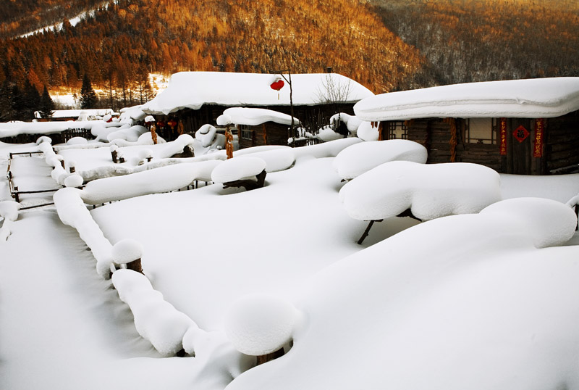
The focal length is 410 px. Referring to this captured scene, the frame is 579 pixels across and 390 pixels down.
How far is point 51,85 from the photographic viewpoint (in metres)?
66.3

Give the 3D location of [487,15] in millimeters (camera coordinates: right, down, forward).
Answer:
(26918, -24359, 55312)

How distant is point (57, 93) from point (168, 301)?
7202 centimetres

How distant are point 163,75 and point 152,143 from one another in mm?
48148

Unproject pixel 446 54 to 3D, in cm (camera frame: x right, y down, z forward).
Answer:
(2293, -2051, 5925)

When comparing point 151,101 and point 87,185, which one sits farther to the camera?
point 151,101

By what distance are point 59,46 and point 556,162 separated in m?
82.4

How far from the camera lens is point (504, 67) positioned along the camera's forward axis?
163 feet

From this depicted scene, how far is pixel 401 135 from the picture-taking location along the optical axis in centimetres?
1566

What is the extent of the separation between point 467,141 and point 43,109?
174 feet

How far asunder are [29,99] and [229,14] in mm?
40789

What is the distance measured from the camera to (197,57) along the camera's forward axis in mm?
71000

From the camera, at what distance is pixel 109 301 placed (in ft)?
22.2

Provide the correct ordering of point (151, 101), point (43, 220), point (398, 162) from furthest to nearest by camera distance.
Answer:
1. point (151, 101)
2. point (43, 220)
3. point (398, 162)

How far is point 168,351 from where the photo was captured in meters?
4.95

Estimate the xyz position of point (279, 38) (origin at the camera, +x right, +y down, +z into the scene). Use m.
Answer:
(-1.63, -25.98, 67.75)

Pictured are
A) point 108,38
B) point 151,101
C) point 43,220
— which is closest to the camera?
point 43,220

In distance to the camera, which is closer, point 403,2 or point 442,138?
point 442,138

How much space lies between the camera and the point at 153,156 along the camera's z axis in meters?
22.2

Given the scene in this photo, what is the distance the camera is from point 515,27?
5056cm

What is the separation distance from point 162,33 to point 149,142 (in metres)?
57.9

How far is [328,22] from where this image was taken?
6619cm

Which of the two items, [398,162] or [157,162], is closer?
[398,162]
